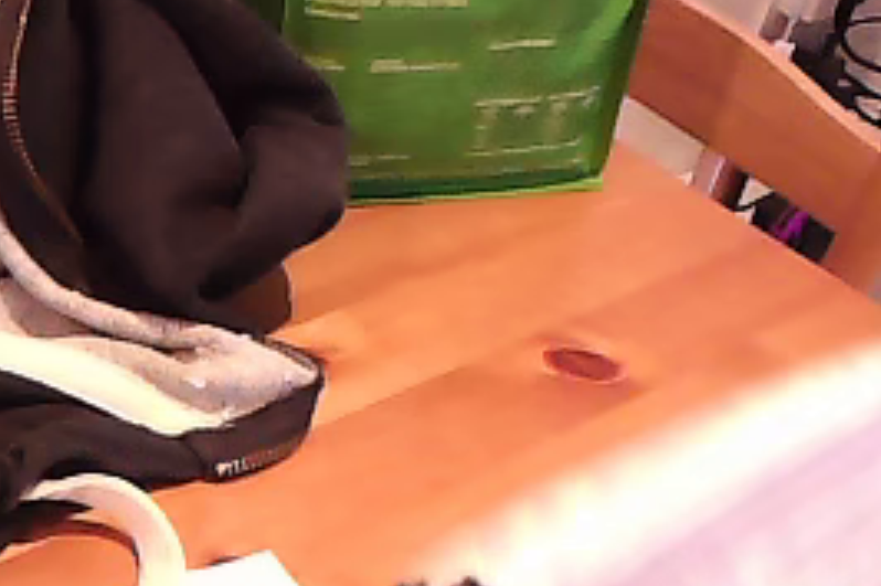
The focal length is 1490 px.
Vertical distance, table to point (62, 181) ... 0.05 meters
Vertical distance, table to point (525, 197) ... 0.00 meters
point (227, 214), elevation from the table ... 0.06 meters
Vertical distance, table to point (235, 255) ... 0.05 meters
